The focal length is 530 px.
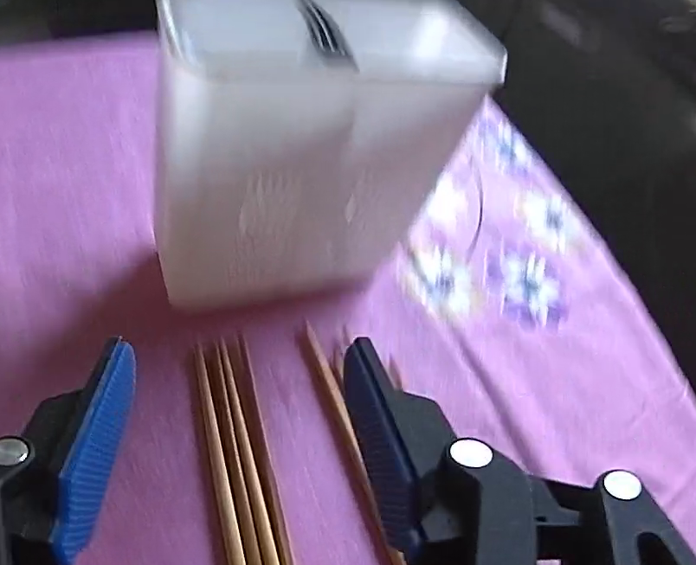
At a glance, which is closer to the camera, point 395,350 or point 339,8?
point 339,8

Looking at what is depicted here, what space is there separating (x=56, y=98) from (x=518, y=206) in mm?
386

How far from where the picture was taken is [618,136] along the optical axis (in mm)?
805

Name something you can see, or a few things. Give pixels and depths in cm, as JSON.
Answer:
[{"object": "chopsticks", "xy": [252, 537], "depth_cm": 22.7}, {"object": "white box", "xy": [295, 157], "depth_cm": 21.5}]

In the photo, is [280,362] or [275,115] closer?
[275,115]

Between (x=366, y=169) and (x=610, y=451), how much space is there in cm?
25.5

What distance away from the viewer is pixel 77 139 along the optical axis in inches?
12.98

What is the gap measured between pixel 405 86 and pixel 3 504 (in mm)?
194

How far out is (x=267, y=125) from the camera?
19.3 cm

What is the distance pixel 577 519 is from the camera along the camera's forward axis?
79 mm

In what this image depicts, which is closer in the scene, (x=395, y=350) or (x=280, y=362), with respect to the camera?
(x=280, y=362)

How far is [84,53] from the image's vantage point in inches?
15.21

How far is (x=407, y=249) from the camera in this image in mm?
363

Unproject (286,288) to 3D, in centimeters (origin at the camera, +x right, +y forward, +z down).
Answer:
(-3.6, 31.0, 0.4)

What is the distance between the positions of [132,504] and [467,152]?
1.252ft

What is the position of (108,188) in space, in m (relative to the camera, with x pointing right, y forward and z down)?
(-0.153, 0.314, -0.060)

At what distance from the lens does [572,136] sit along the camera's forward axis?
0.87m

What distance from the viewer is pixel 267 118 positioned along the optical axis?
7.49 inches
